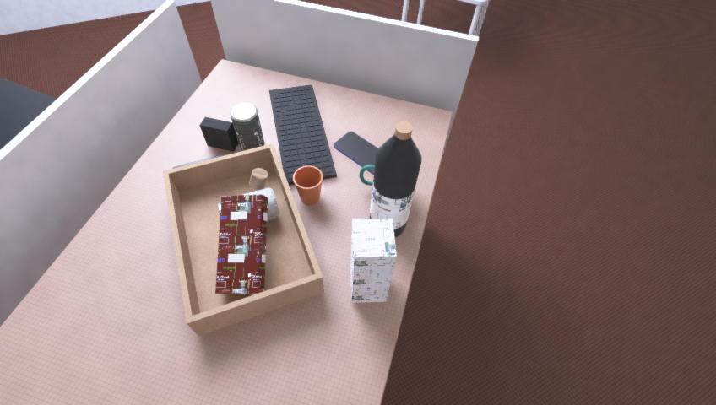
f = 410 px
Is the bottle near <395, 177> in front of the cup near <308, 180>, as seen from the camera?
Yep

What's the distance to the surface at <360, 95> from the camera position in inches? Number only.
48.2

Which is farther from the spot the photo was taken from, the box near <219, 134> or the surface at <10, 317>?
box near <219, 134>

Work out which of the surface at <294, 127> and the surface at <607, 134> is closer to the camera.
surface at <294, 127>

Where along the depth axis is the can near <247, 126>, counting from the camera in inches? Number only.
39.1

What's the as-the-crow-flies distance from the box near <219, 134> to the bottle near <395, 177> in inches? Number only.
20.5

